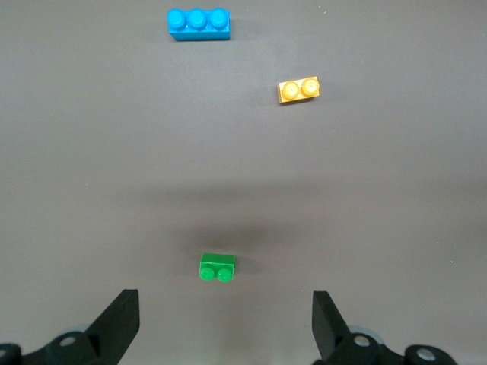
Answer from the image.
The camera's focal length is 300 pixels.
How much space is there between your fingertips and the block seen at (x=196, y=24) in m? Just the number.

0.421

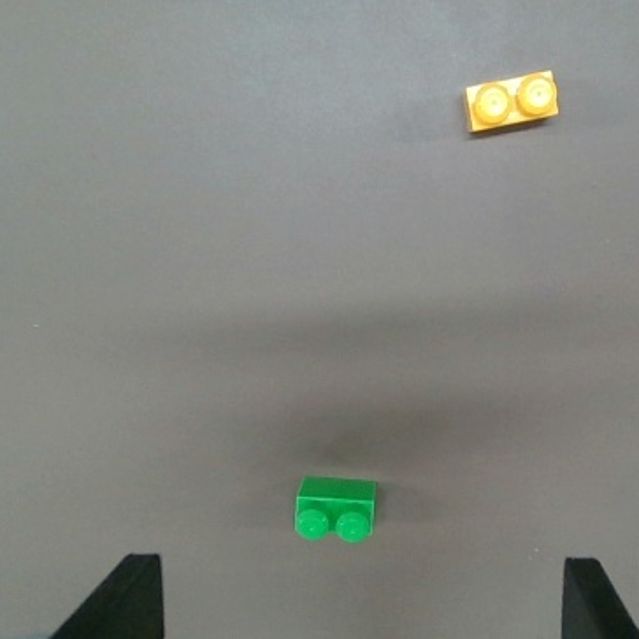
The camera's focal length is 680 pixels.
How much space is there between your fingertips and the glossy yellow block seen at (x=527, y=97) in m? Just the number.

0.393

